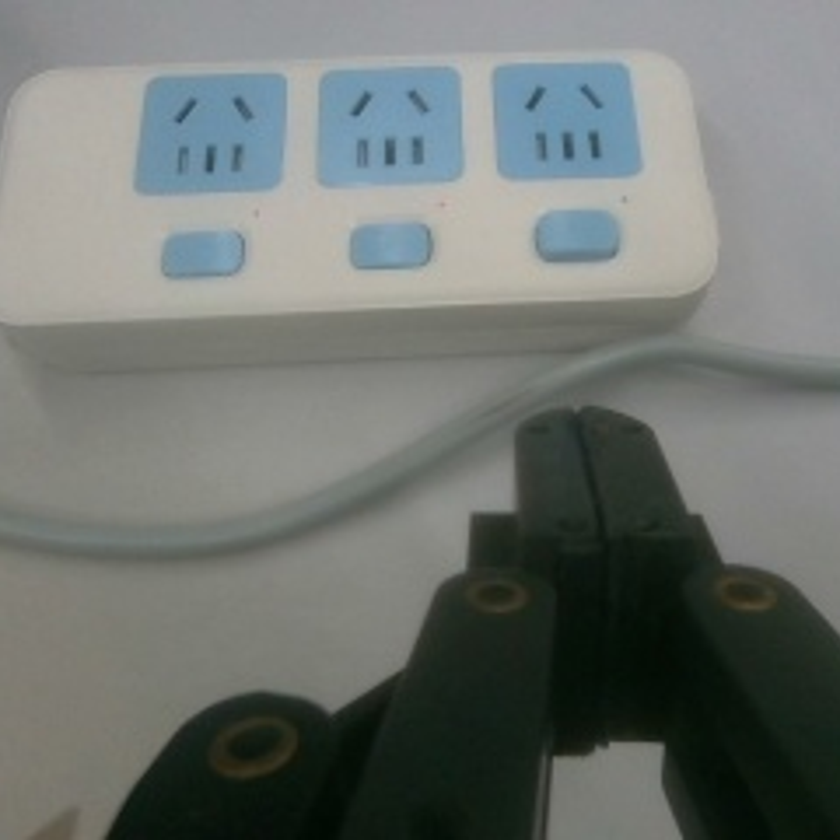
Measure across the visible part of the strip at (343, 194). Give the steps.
Actual span ≈ 7.2 cm
Edge pixels: (339, 62), (350, 356)
Span in the image = sqrt((350 - 339)^2 + (356 - 62)^2) = 294 px
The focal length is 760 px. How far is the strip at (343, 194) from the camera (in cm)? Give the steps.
Depth = focal length * actual span / span in the image = 760 * 7.2 / 294 = 18.6 cm
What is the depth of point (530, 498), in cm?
9.1
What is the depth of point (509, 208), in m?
0.175
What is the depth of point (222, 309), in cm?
16.6
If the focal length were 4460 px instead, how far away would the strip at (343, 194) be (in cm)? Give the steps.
Depth = focal length * actual span / span in the image = 4460 * 7.2 / 294 = 109.2 cm
